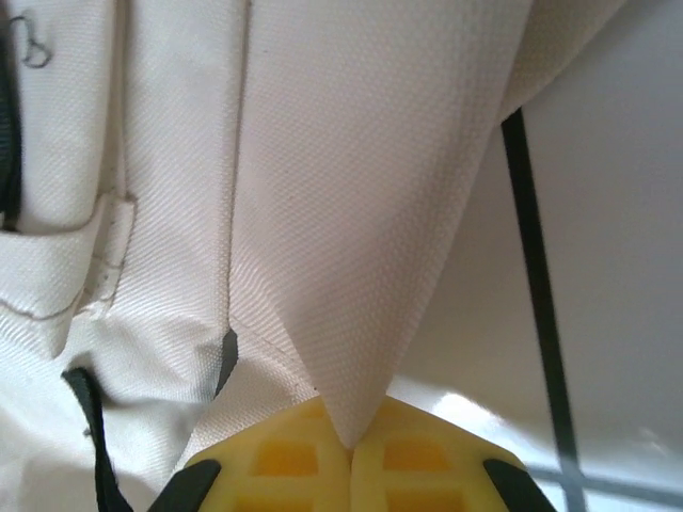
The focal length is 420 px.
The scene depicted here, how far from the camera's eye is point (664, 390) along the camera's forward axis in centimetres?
7.3

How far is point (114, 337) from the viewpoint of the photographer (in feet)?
0.389

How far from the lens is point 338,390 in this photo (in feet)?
0.256

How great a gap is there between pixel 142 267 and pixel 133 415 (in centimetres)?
4.9

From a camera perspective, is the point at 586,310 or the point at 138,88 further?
the point at 138,88

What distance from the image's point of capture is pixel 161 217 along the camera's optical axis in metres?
0.104

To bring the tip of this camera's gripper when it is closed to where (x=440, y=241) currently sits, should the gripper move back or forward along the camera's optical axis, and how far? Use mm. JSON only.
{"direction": "back", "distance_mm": 20}

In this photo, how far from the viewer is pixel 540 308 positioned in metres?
0.082

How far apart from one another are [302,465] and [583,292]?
0.058m

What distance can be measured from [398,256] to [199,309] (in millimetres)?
59

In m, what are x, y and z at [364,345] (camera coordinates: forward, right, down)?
(0.077, 0.004, 0.015)

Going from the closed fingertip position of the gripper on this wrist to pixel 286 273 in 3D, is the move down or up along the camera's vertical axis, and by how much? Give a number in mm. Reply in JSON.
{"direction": "up", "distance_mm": 32}

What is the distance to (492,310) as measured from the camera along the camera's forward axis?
88mm

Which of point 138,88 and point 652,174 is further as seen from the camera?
point 138,88

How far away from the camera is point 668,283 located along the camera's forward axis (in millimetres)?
68

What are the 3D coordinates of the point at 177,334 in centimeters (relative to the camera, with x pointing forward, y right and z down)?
(11.1, -4.3, 2.0)

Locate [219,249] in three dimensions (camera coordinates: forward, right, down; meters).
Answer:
(0.101, -0.029, -0.003)

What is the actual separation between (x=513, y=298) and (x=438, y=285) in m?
0.016

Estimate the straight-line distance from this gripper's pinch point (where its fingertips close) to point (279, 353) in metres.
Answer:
0.022

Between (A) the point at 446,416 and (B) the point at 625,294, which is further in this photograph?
(A) the point at 446,416

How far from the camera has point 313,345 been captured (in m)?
0.082

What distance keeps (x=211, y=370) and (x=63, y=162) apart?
0.063 meters

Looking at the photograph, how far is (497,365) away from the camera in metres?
0.090

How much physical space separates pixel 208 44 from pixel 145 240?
50mm

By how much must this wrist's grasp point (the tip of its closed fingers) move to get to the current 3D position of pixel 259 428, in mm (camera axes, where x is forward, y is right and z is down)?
(-20, -16, -5)
